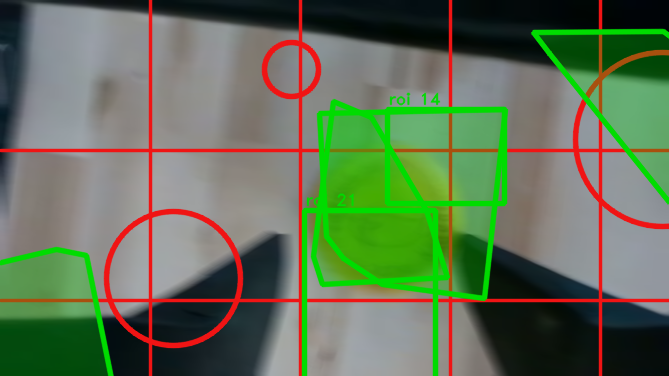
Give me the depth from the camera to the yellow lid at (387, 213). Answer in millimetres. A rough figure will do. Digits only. 104
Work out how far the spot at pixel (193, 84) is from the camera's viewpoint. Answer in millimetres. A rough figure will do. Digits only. 221
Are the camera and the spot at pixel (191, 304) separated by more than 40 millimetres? yep
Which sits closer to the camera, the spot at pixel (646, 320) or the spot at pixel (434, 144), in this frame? spot at pixel (646, 320)
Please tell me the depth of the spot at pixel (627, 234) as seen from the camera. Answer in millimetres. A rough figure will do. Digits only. 210
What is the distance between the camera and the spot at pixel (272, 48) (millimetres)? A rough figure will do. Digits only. 219
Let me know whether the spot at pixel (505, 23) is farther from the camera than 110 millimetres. yep
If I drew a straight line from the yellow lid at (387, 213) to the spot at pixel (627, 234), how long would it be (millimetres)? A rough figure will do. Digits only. 197
